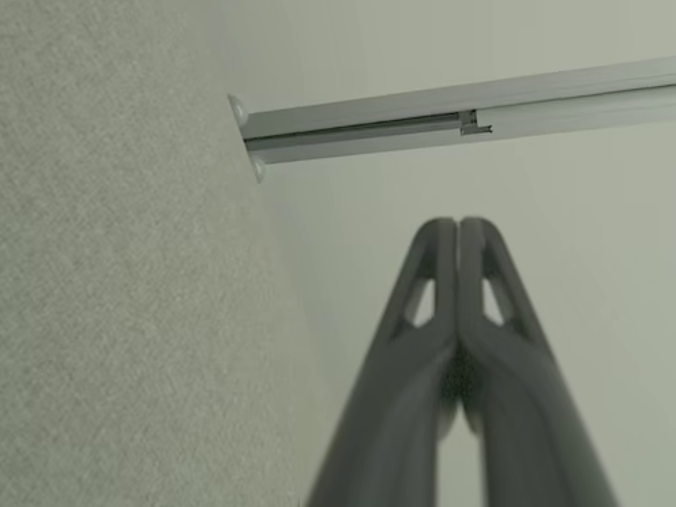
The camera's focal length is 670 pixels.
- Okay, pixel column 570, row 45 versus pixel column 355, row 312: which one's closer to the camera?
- Pixel column 570, row 45.
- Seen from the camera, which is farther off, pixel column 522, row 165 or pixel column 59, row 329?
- Pixel column 522, row 165.
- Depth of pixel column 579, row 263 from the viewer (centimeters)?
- 77.4 centimetres.
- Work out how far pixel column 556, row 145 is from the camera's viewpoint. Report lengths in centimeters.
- 70.7 centimetres.
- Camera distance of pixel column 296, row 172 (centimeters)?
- 80.9 centimetres.
